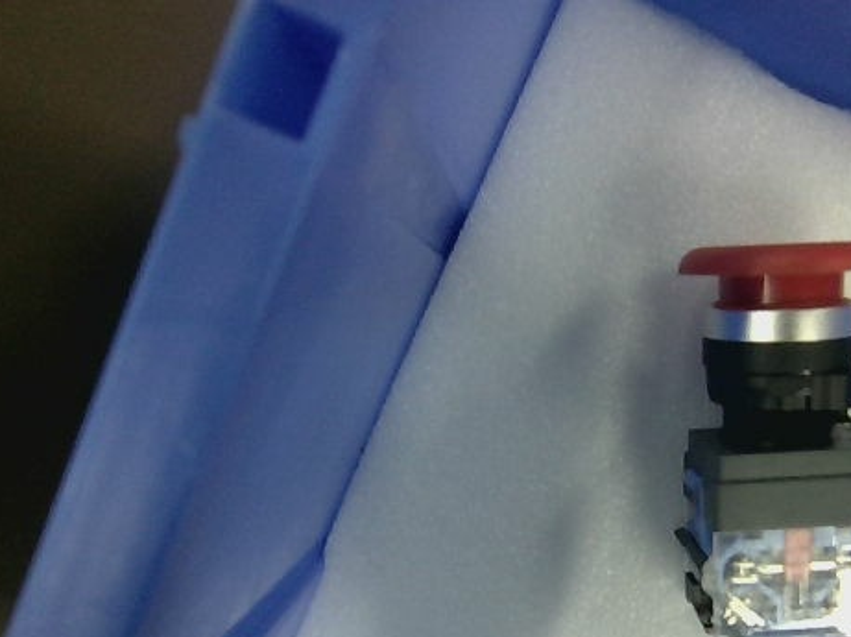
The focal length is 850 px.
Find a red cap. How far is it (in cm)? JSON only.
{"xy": [779, 276], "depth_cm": 16.0}
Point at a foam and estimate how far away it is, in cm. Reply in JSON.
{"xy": [504, 562], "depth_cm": 20.3}
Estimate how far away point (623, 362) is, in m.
0.20
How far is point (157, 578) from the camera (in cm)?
8.7
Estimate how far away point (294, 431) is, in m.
0.12
